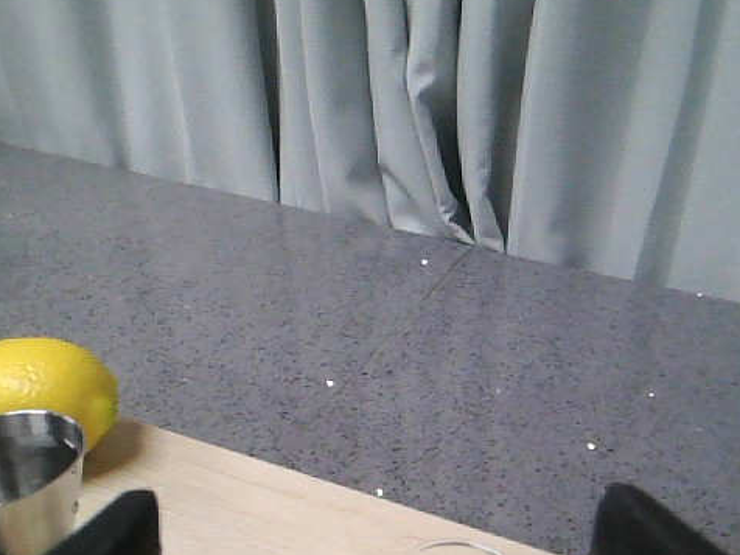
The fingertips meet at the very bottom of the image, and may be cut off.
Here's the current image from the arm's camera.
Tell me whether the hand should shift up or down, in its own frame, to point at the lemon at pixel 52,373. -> down
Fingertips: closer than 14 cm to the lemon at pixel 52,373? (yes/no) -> no
